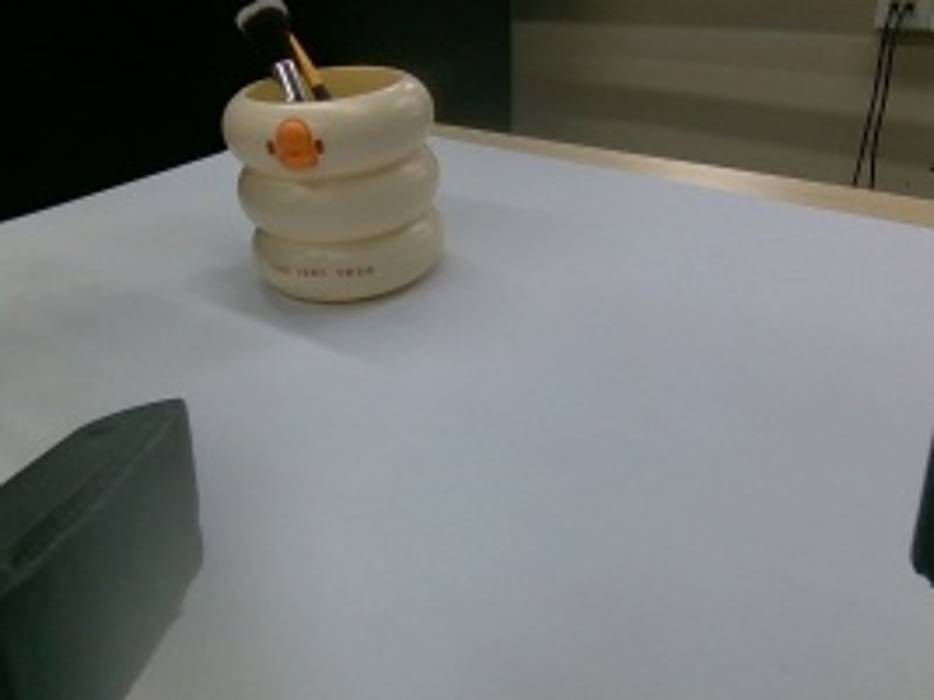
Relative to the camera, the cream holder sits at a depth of 13.7 inches.
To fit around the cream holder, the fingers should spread 3.8 inches.
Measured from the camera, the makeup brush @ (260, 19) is 14.3 inches away.
